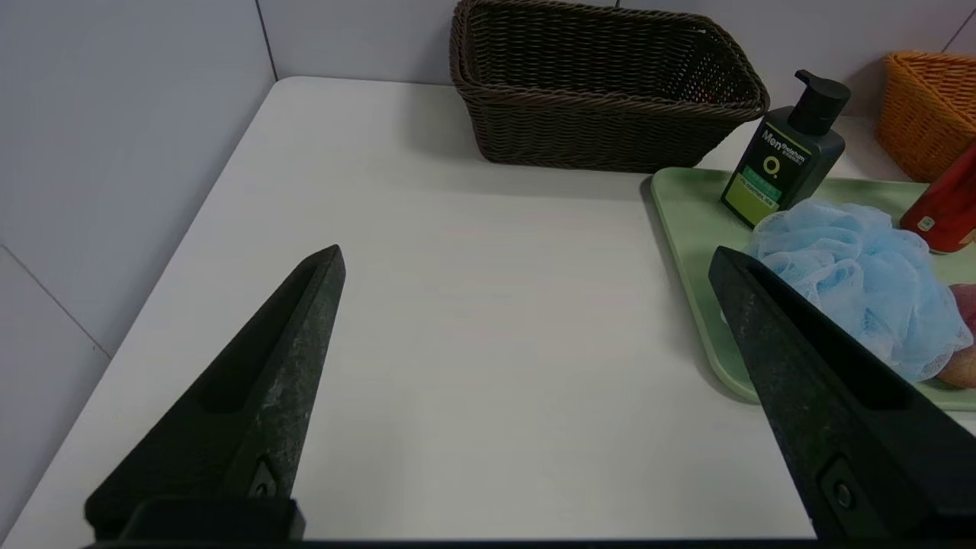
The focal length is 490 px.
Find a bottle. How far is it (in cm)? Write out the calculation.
Pixel: (794, 149)
Opposite edges: (758, 128), (825, 175)
Size in the image = sqrt((825 - 758)^2 + (175 - 128)^2) = 82 px
Actual size ≈ 6.7 cm
Distance = focal length * actual size / size in the image = 490 * 6.7 / 82 = 40.0 cm
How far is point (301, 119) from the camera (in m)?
0.542
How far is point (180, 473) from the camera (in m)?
0.064
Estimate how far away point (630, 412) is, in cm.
33.6
